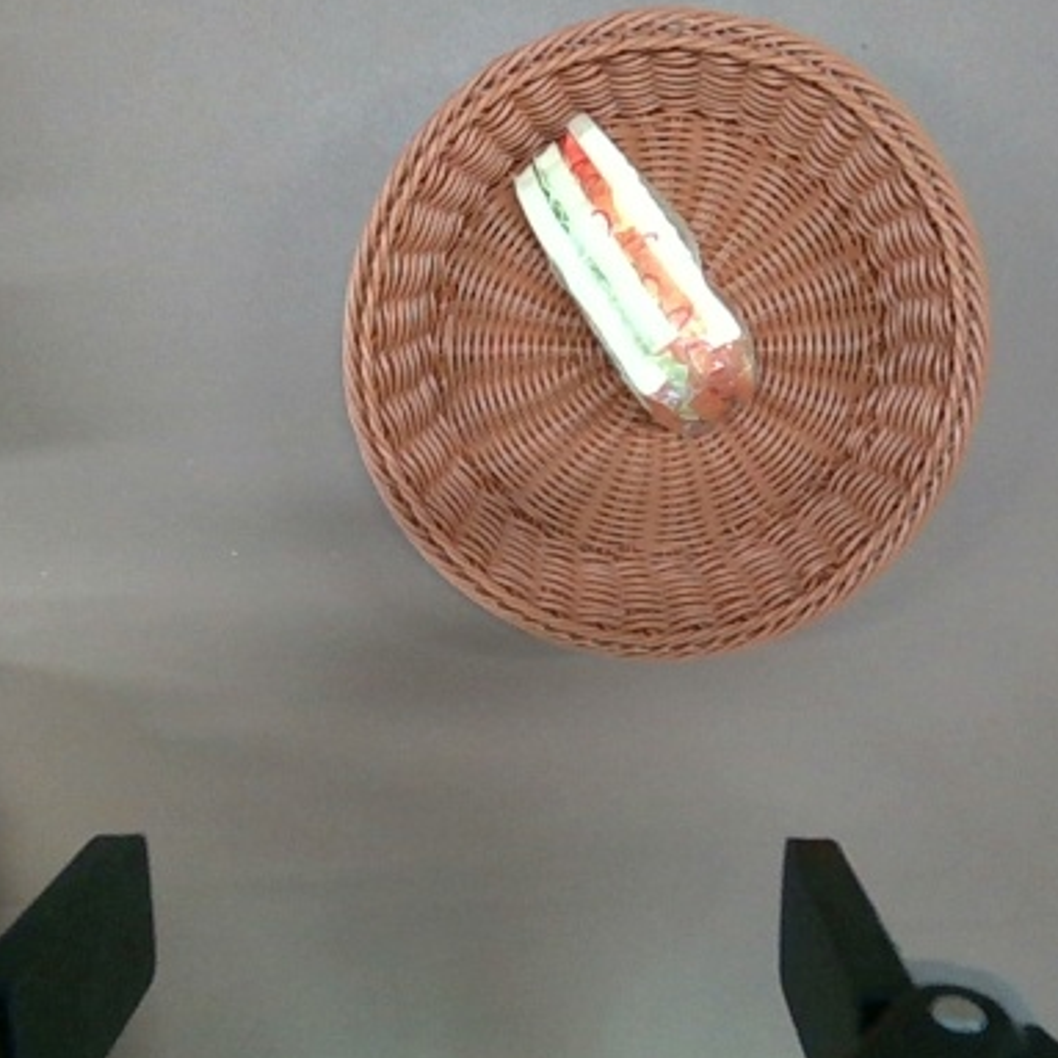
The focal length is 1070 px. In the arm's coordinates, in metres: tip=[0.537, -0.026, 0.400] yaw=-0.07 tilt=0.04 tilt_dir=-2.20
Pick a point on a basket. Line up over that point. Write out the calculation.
Basket: pixel (495, 501)
Going straight down, the gripper lands at: (540, 465)
Error right in the picture ≈ -0.023 m
Error up in the picture ≈ -0.019 m
Picture right, in the arm's axes = (cos(yaw), sin(yaw)) = (cos(-0.07), sin(-0.07)) = (0.998, -0.070)
Picture up, in the arm's axes = (-sin(yaw), cos(yaw)) = (0.070, 0.998)
Move = error right × picture right + error up × picture up = -0.023 × (0.998, -0.070) + (-0.019) × (0.070, 0.998) = (-0.024, -0.017) m
Goal = tip + move = (0.537, -0.026) + (-0.024, -0.017) = (0.513, -0.043) m
Length of the move = √((-0.024)² + (-0.017)²) = 0.029 m
Already lined up (within 0.02 m)? 0.029 ≥ 0.02, so no
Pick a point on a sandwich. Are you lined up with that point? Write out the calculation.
Sandwich: pixel (631, 280)
Going straight down, the gripper lands at: (540, 465)
Error right in the picture ≈ 0.040 m
Error up in the picture ≈ 0.090 m
Picture right, in the arm's axes = (cos(yaw), sin(yaw)) = (cos(-0.07), sin(-0.07)) = (0.998, -0.070)
Picture up, in the arm's axes = (-sin(yaw), cos(yaw)) = (0.070, 0.998)
Move = error right × picture right + error up × picture up = 0.040 × (0.998, -0.070) + 0.090 × (0.070, 0.998) = (0.046, 0.087) m
Goal = tip + move = (0.537, -0.026) + (0.046, 0.087) = (0.583, 0.061) m
Length of the move = √(0.046² + 0.087²) = 0.098 m
Lined up (within 0.02 m)? 0.098 ≥ 0.02, so no
